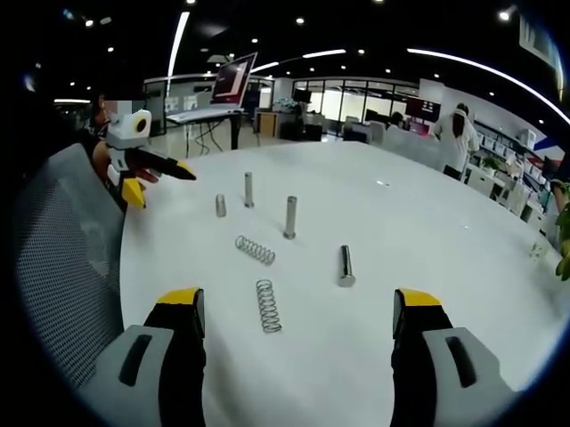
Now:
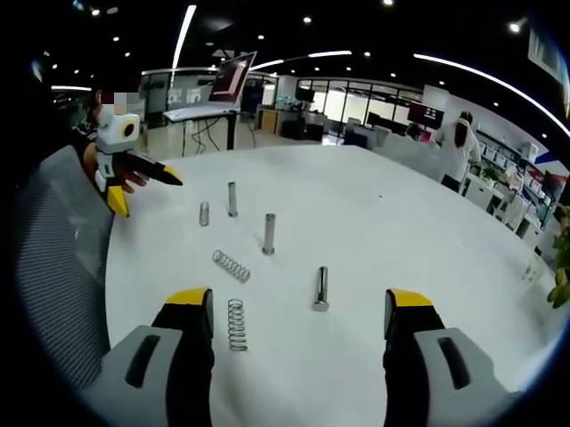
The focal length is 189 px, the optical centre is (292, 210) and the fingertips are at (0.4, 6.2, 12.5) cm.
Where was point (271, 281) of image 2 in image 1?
[295, 262]
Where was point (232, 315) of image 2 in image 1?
[261, 296]
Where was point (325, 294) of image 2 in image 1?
[350, 268]
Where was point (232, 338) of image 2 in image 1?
[264, 319]
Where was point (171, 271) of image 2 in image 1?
[192, 260]
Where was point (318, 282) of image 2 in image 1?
[341, 259]
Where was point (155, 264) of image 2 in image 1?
[174, 255]
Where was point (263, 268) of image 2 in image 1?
[286, 251]
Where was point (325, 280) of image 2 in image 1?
[348, 257]
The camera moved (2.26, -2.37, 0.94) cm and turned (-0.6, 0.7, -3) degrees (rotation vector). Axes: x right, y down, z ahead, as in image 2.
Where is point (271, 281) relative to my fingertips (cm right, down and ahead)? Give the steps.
Same point in image 1: (295, 262)
Lens distortion: too large to triangulate
Depth ≈ 20.8 cm
Right of the camera ≈ -2.5 cm
Down from the camera ≈ 8.2 cm
From the fingertips = (right, down, depth) - fingertips = (-2.5, 8.2, 20.8) - (0.4, 6.2, 12.5) = (-2.9, 2.0, 8.3) cm
Between the fingers? no
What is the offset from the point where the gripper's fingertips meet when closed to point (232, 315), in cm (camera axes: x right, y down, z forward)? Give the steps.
Same point in image 1: (261, 296)
Lens distortion: too large to triangulate
Depth ≈ 16.1 cm
Right of the camera ≈ -6.0 cm
Down from the camera ≈ 10.5 cm
From the fingertips = (right, down, depth) - fingertips = (-6.0, 10.5, 16.1) - (0.4, 6.2, 12.5) = (-6.4, 4.3, 3.6) cm
Between the fingers? no
